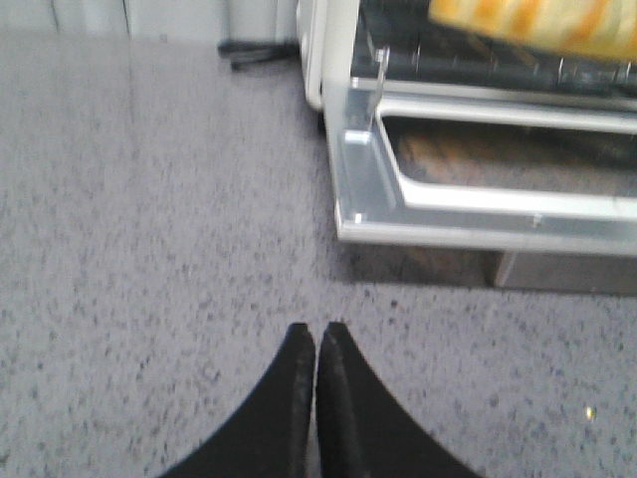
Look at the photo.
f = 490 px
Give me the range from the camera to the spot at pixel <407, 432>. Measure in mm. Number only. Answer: 71
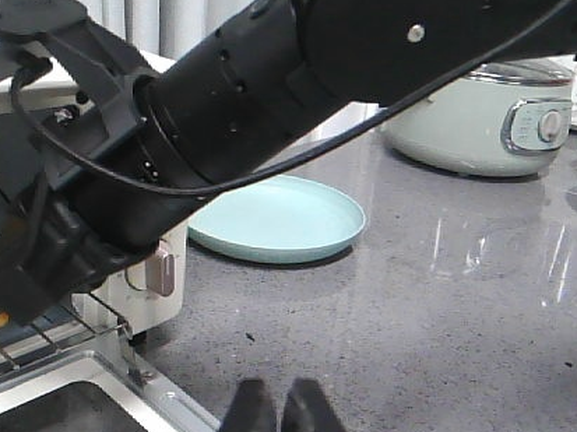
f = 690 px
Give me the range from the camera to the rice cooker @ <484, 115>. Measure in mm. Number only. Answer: 838
